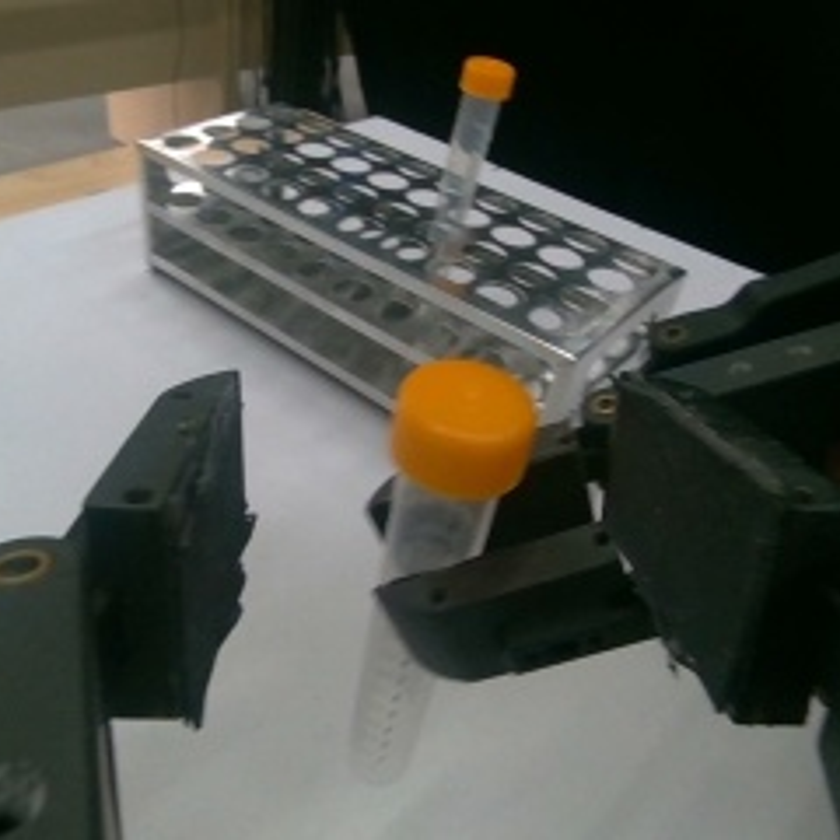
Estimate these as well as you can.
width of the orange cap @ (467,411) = 20 millimetres
